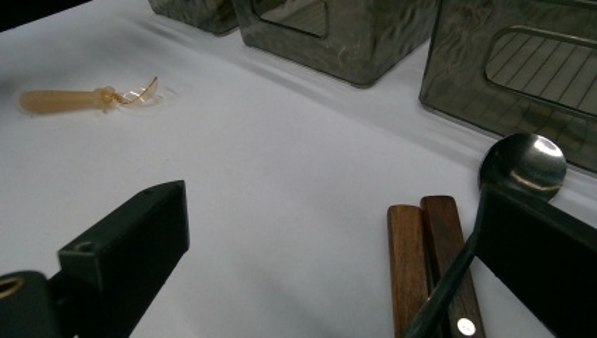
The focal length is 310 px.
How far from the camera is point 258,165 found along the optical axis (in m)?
0.19

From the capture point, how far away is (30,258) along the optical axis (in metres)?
0.17

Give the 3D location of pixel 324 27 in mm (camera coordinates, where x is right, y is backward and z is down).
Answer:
(19, -221, -102)

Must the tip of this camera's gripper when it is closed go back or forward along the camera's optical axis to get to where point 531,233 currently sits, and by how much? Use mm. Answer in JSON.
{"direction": "back", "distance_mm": 44}

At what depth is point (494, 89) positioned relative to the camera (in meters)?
0.16

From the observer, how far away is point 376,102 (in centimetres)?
21.7

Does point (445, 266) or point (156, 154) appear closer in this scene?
point (445, 266)

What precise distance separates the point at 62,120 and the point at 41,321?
27.7 centimetres

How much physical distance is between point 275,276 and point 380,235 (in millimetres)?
54

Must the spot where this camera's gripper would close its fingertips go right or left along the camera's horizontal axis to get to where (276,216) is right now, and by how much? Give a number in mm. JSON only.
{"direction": "left", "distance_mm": 20}

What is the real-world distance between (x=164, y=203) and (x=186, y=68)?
0.25 m

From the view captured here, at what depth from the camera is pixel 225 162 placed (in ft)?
0.65

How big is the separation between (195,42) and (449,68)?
10.09 inches

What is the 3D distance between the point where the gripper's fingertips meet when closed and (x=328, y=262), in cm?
4.9

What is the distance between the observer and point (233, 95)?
9.71 inches

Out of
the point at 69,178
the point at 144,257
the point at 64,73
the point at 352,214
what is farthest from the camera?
the point at 64,73

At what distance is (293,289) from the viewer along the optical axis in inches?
5.43

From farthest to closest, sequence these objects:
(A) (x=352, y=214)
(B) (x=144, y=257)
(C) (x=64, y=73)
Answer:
1. (C) (x=64, y=73)
2. (A) (x=352, y=214)
3. (B) (x=144, y=257)

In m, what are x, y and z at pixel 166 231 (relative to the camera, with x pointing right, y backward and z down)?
(-0.033, -0.076, 0.016)

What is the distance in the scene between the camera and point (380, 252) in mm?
144

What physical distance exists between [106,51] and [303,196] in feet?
1.02

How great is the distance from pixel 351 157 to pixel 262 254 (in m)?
0.08

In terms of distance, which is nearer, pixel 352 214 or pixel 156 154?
pixel 352 214

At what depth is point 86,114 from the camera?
0.26 meters

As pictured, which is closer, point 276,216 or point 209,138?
point 276,216

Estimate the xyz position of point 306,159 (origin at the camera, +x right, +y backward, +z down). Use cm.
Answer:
(0.5, -18.9, -0.6)

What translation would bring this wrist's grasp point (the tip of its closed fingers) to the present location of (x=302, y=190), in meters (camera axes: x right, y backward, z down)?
(-0.007, -0.062, 0.006)
